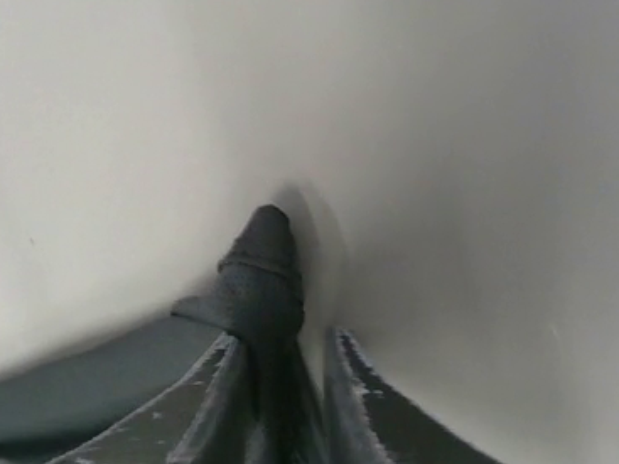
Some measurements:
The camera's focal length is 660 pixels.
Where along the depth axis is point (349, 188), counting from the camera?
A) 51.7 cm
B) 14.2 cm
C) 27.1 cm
B
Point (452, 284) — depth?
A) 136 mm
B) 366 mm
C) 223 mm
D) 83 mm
A
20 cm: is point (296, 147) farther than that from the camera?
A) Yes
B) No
B
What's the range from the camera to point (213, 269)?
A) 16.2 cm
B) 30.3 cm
A
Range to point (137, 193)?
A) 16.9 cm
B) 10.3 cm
A
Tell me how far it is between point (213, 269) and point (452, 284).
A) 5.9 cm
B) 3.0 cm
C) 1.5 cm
A
